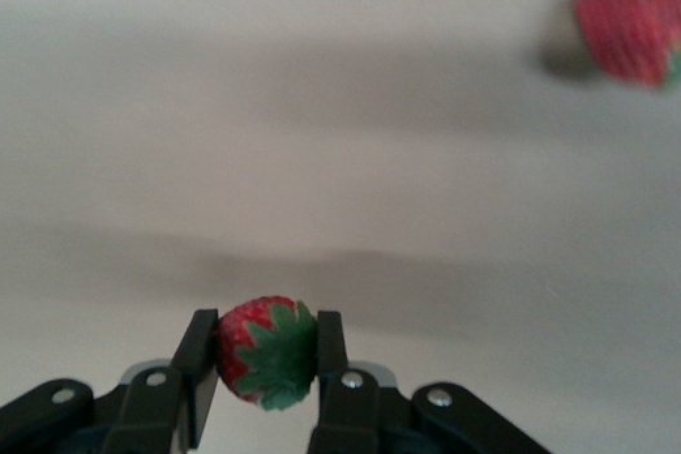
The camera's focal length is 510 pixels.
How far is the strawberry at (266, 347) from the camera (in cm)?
14.2
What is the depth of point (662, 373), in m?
0.211
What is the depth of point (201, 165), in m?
0.196
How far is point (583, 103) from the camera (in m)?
0.178
